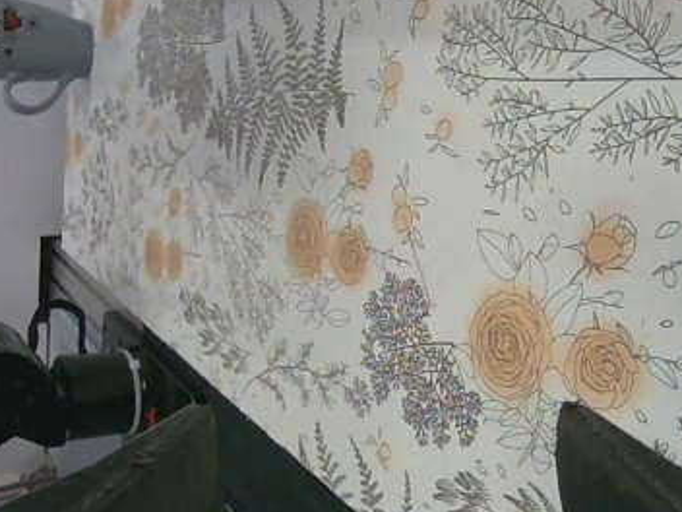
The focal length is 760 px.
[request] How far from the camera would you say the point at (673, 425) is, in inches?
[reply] approximately 8.4 inches
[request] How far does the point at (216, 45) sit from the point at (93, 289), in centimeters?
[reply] approximately 30.3 centimeters
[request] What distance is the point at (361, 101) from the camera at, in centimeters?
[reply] approximately 34.7 centimeters
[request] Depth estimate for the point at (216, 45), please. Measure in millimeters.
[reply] approximately 474 millimeters
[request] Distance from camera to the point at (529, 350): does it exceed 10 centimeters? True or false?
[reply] true
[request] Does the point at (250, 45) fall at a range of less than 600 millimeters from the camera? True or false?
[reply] true
